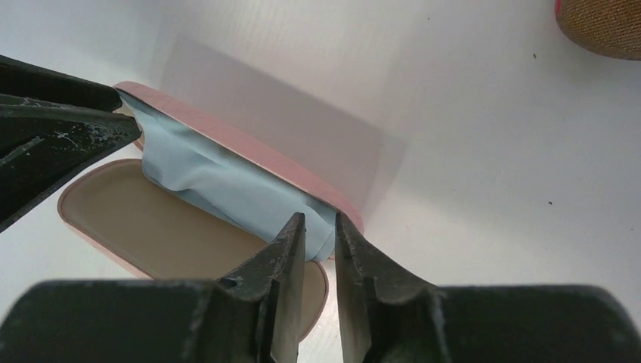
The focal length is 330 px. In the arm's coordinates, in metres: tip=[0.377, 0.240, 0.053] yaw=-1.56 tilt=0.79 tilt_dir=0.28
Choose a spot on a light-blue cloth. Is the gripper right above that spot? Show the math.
Light-blue cloth: at (190, 165)
Going straight down, the gripper lands at: (326, 212)
Error right in the image ≈ -0.078 m
Error up in the image ≈ 0.022 m
Image right, in the arm's axes = (cos(yaw), sin(yaw)) = (cos(-1.56), sin(-1.56)) = (0.011, -1.000)
Image up, in the arm's axes = (-sin(yaw), cos(yaw)) = (1.000, 0.011)
Move = error right × image right + error up × image up = -0.078 × (0.011, -1.000) + 0.022 × (1.000, 0.011) = (0.021, 0.078) m
Goal = tip + move = (0.377, 0.240) + (0.021, 0.078) = (0.398, 0.318) m
Length of the move = √(0.021² + 0.078²) = 0.081 m
Lined up (within 0.02 m)? 0.081 ≥ 0.02, so no
